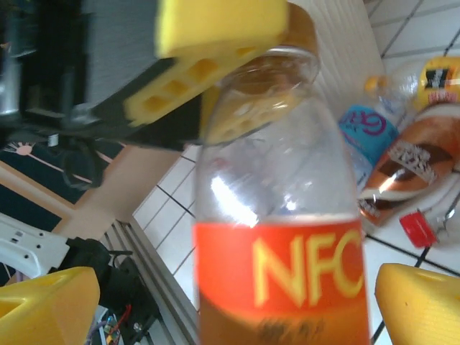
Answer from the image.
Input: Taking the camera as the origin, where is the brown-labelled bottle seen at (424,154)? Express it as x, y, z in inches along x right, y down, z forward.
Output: (7.1, -0.8, 10.3)
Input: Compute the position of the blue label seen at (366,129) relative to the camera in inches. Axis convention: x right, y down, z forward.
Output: (5.9, -2.0, 12.2)
